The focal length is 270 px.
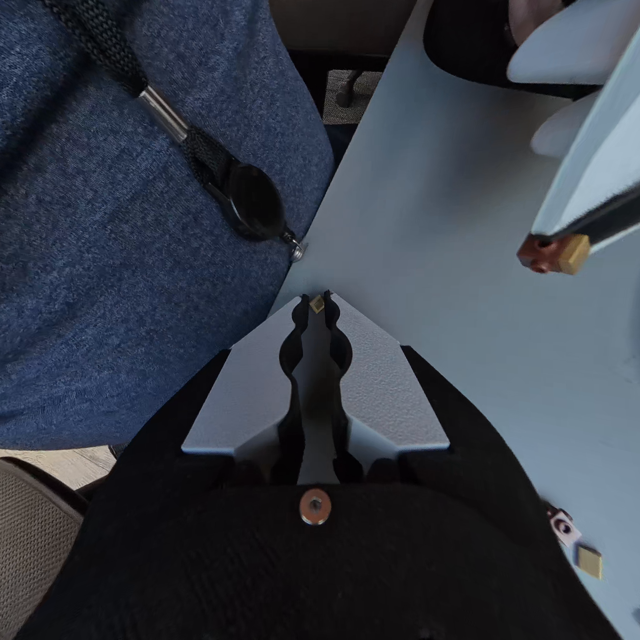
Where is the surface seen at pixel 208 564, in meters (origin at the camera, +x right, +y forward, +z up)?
(-0.018, 0.043, -0.039)

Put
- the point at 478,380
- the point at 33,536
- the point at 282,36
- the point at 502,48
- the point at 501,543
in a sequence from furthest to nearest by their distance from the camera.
the point at 282,36
the point at 33,536
the point at 502,48
the point at 478,380
the point at 501,543

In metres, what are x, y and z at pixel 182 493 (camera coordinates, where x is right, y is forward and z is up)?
(-0.028, 0.056, -0.036)

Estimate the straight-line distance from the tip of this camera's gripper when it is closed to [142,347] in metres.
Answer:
0.09

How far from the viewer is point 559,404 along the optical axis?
0.416ft

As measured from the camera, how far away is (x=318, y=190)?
0.554ft

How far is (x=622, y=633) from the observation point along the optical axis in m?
0.10

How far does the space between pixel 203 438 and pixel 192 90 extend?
12.2cm

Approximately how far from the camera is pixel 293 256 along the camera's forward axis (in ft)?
0.53

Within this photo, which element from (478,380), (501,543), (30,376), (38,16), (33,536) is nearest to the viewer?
(501,543)

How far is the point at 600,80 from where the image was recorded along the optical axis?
7.0cm

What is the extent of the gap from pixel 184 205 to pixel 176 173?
0.01 m

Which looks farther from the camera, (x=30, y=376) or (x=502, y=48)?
(x=502, y=48)

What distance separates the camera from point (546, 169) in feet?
0.51

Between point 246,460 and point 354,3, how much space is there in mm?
395

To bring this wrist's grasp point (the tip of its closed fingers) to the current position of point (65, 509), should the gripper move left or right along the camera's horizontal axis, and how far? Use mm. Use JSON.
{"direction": "left", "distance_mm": 194}

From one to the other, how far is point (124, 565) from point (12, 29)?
0.397ft

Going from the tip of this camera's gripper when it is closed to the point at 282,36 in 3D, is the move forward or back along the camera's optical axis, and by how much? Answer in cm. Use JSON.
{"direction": "forward", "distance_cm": 12.2}

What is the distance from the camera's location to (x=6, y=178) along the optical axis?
74 millimetres

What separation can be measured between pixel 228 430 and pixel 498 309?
0.14 metres

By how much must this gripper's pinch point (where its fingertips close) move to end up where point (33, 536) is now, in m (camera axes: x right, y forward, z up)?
(-0.216, 0.051, -0.177)

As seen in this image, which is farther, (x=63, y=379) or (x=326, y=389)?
(x=326, y=389)

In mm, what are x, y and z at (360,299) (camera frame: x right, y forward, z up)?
(23, 154, 12)

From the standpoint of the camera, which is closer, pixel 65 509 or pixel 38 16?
pixel 38 16

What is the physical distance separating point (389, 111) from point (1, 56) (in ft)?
0.62

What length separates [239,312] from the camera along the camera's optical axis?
14.3 cm

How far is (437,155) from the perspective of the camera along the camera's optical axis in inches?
6.67
